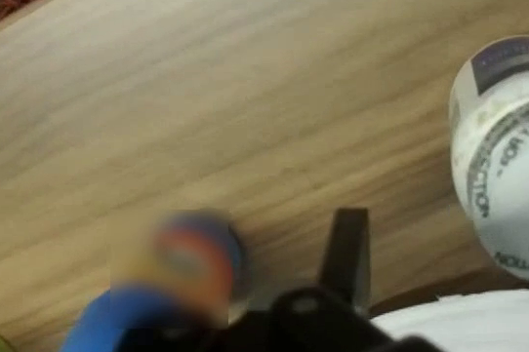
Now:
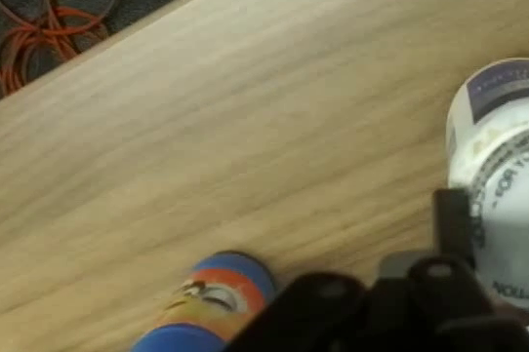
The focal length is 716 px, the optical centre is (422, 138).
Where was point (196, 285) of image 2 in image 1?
[158, 249]
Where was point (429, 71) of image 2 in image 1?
[403, 21]
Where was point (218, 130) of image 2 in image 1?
[180, 83]
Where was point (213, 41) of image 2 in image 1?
out of view
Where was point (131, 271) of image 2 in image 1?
[90, 234]
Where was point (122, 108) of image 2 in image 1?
[78, 60]
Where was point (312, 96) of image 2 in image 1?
[280, 47]
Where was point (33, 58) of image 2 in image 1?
hidden
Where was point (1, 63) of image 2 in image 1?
out of view
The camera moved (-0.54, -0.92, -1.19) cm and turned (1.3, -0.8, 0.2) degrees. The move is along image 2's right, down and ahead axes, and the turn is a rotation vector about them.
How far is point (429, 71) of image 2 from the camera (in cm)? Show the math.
In image 1: (403, 21)
Lens distortion: small
Without the rotation = (403, 21) rotated by (-1.3, 0.8, -0.2) degrees = (413, 38)
Disparity in y = 38 − 71 = -33 px
Pixels from centre = 38 − 138 = -100 px
Depth = (focal length × move down − pixels from centre × move ahead) / disparity = (716 × (-0.92) − (-100) × (-1.19)) / (-33) = (-658.72 − 119) / (-33) = -777.72 / (-33) = 23.6 cm
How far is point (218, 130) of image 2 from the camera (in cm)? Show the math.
In image 1: (180, 83)
Lens distortion: small
Without the rotation = (180, 83) rotated by (-1.3, 0.8, -0.2) degrees = (191, 100)
Disparity in y = 100 − 130 = -30 px
Pixels from centre = 100 − 138 = -38 px
Depth = (focal length × move down − pixels from centre × move ahead) / disparity = (716 × (-0.92) − (-38) × (-1.19)) / (-30) = (-658.72 − 45.22) / (-30) = -703.94 / (-30) = 23.5 cm
